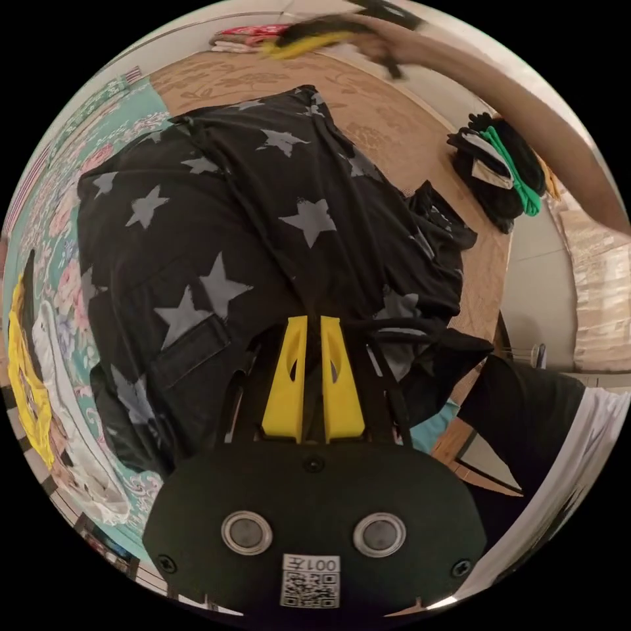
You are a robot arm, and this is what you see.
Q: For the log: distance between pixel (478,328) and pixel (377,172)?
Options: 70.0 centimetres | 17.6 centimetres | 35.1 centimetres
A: 35.1 centimetres
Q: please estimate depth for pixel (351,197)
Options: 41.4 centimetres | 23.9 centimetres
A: 23.9 centimetres
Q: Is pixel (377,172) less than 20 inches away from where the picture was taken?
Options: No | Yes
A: Yes
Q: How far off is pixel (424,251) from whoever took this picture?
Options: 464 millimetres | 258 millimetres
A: 258 millimetres
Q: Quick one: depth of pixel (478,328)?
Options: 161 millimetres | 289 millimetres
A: 289 millimetres
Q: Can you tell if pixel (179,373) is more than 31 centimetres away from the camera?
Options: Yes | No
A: No
